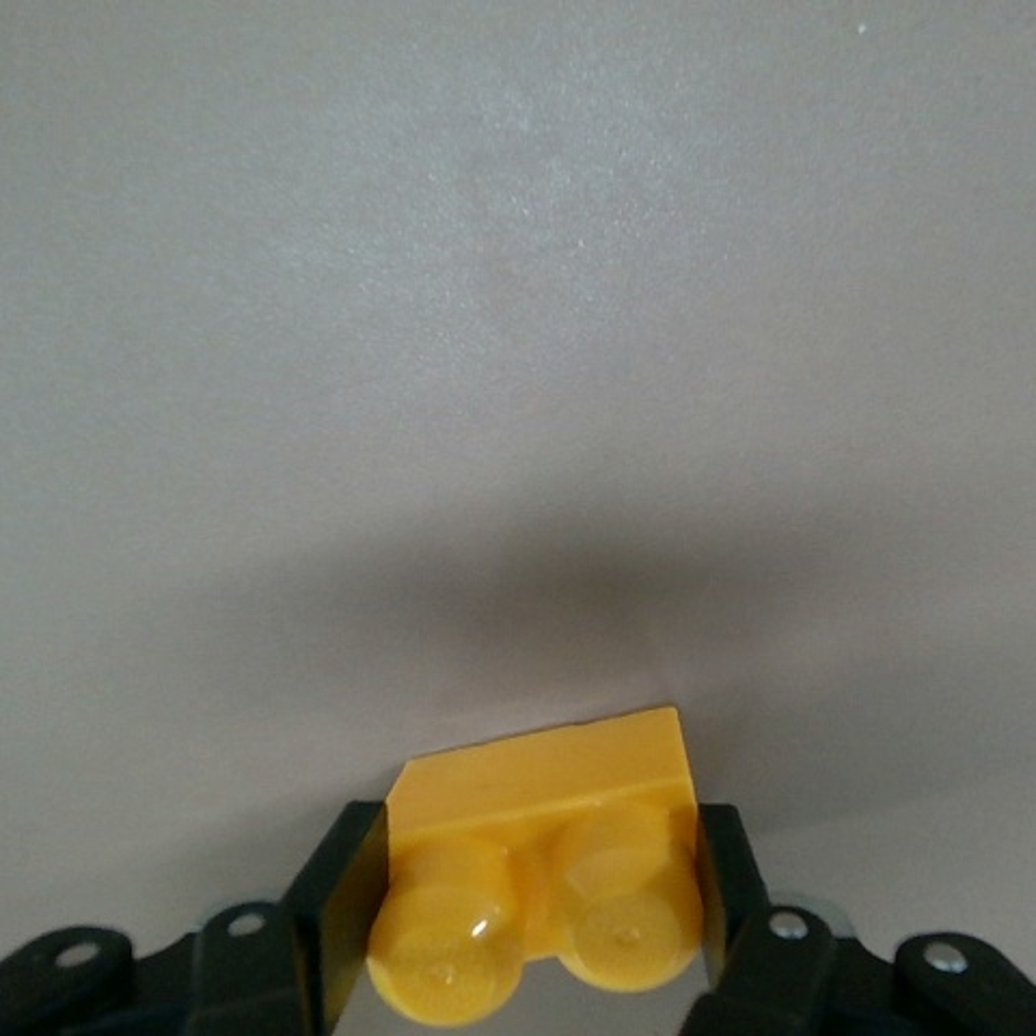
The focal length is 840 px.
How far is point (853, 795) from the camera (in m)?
0.192
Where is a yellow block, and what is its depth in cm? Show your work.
Pixel: (547, 842)
Opposite edges: (386, 899), (694, 840)
Apparent span = √((694 - 386)² + (899 - 840)²) = 314 px
Actual span ≈ 5.3 cm
Distance = focal length · actual span / apparent span = 840 · 5.3 / 314 = 14.2 cm
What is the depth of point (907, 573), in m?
0.184
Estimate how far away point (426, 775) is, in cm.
16.7
